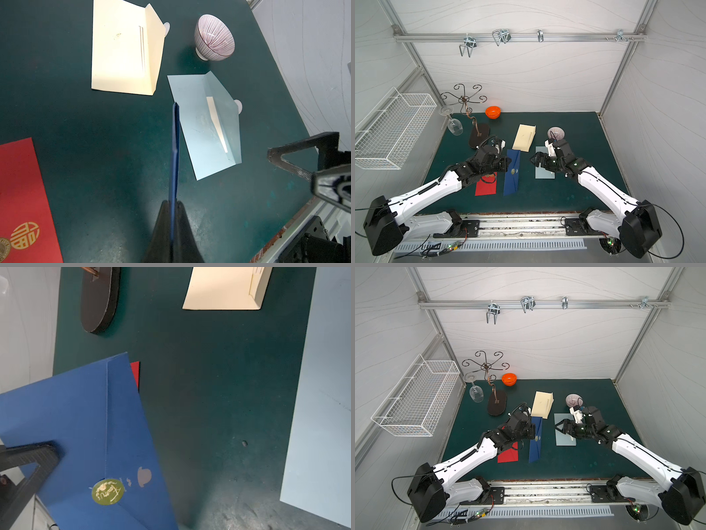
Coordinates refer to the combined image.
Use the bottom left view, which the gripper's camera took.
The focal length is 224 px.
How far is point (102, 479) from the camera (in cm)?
22.3
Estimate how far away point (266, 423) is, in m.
0.214
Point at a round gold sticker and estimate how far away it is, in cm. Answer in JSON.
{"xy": [107, 491], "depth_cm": 22.9}
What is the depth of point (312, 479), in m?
0.185
